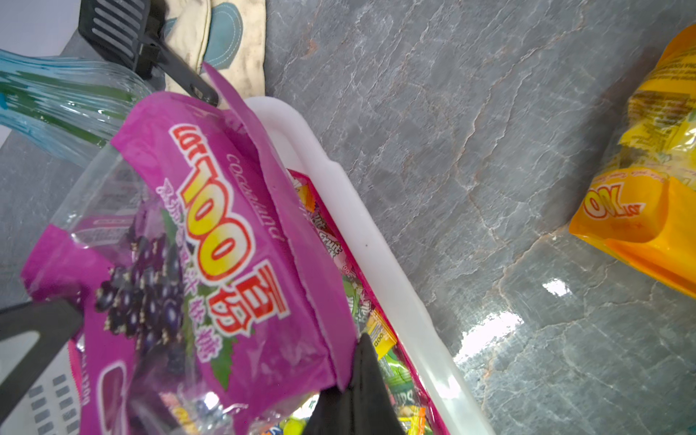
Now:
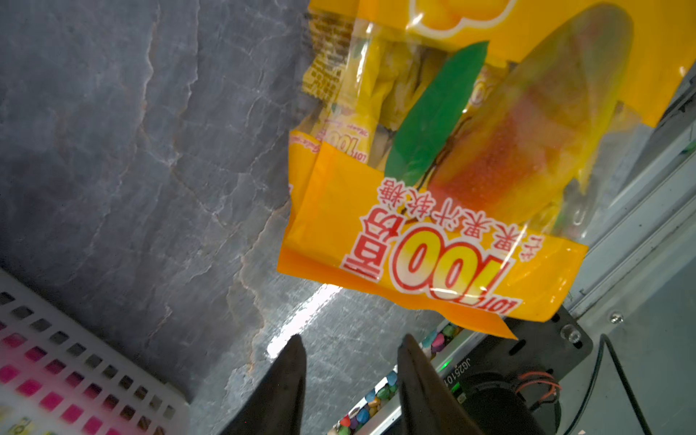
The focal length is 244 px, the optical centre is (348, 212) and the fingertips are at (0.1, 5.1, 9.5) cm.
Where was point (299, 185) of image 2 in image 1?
[653, 203]
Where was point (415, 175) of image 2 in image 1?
out of view
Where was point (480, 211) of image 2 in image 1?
out of view
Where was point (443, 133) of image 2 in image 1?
out of view
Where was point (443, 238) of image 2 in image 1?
out of view
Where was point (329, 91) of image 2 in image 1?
[657, 144]
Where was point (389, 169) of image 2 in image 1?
out of view
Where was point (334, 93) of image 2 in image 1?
[663, 145]
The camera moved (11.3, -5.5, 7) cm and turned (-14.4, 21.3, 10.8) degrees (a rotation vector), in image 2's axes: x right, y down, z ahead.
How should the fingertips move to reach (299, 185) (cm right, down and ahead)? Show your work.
Same point in image 1: (653, 203)
Lens distortion: small
Corrected for the turn = (653, 203) rotated by (14.4, -21.3, -10.8) degrees = (489, 114)
Disparity in x = 489 - 299 = 190 px
Pixels from centre = 489 - 348 = 141 px
Depth = (focal length * move right - pixels from centre * move ahead) / disparity = (244 * 11.3 - 141 * 7) / 190 = (2757.2 - 987) / 190 = 1770.2 / 190 = 9.3 cm
Right of the camera = (x - centre x) * depth / focal length = (299 - 348) * 9.3 / 244 = -1.9 cm
Down from the camera = (y - centre y) * depth / focal length = (185 - 212) * 9.3 / 244 = -1.0 cm
Offset = (right, down, depth) - fingertips = (-1.9, -1.0, 9.3) - (0.1, 5.1, 9.5) = (-2.0, -6.1, -0.2) cm
Between the fingers? no
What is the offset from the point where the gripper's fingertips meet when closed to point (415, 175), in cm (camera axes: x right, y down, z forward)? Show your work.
Same point in image 1: out of view, so can't triangulate
Depth by eye: about 9.8 cm
Right of the camera = (x - centre x) * depth / focal length = (415 - 348) * 9.8 / 244 = 2.7 cm
Down from the camera = (y - centre y) * depth / focal length = (175 - 212) * 9.8 / 244 = -1.5 cm
Offset = (right, down, depth) - fingertips = (2.7, -1.5, 9.8) - (0.1, 5.1, 9.5) = (2.6, -6.6, 0.3) cm
Between the fingers? no
